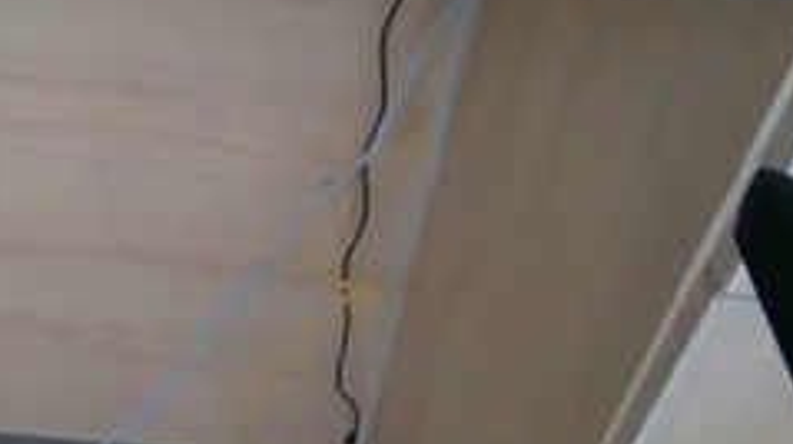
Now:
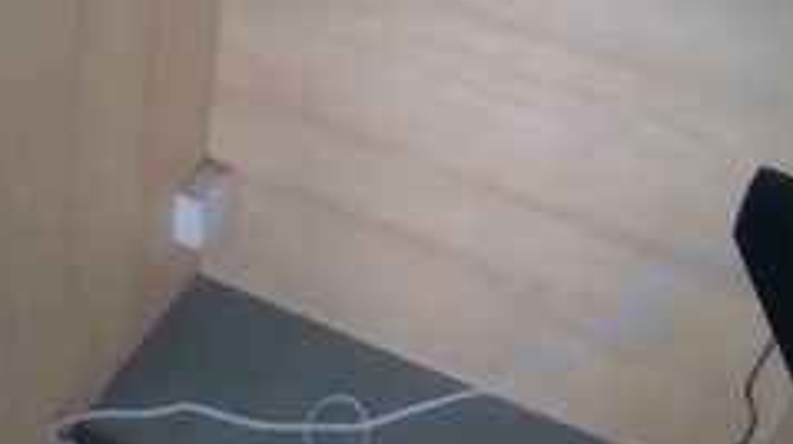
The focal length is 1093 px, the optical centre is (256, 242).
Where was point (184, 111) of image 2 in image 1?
out of view
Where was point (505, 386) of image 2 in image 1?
[124, 432]
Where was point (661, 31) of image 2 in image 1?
[130, 49]
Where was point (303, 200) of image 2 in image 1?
out of view
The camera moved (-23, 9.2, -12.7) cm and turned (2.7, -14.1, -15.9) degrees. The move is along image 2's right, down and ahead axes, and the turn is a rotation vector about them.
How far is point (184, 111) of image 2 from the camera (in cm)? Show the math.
Same point in image 1: out of view, so can't triangulate
Depth by eye ≈ 126.5 cm
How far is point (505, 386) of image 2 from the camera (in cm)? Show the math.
Same point in image 1: (124, 432)
Lens distortion: small
With the camera's turn undone = (124, 432) rotated by (-2.7, 14.1, 15.9) degrees = (336, 478)
Shift in x = 336 - 505 = -169 px
Pixels from centre = 336 - 256 = 80 px
Depth = (focal length × move right - pixels from centre × move ahead) / shift = (1093 × (-23) - 80 × (-12.7)) / (-169) = (-25139 - (-1016)) / (-169) = -24123 / (-169) = 142.7 cm
